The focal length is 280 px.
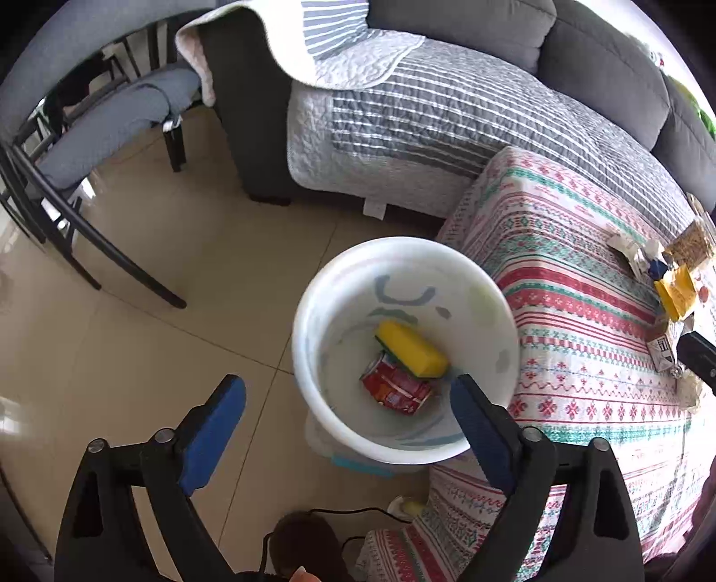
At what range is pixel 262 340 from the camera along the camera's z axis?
0.557m

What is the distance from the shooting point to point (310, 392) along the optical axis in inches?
7.55

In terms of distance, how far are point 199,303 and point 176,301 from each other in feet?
0.195

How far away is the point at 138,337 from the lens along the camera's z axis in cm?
54.6

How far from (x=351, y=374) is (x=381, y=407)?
0.220 feet

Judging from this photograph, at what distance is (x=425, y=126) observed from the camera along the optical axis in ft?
1.254

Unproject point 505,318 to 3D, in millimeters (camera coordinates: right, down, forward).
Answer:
(146, 16, 231)

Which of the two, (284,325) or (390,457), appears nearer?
(390,457)

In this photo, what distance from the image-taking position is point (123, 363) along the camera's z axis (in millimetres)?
512

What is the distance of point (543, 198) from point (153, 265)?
892mm

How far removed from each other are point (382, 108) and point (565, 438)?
508mm

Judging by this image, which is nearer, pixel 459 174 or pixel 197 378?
pixel 459 174

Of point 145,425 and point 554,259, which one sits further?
point 145,425

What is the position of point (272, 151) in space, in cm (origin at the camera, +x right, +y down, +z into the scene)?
(-17.5, -33.9, 53.8)

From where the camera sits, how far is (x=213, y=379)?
0.518 metres

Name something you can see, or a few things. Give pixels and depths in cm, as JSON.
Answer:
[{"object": "yellow sponge", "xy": [412, 349], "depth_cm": 33.0}, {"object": "grey-and-white striped quilt", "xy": [447, 112], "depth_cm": 35.1}, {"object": "crumpled red wrapper", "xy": [394, 389], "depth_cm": 34.0}]

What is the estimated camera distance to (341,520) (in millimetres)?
400

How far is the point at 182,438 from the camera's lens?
0.204ft
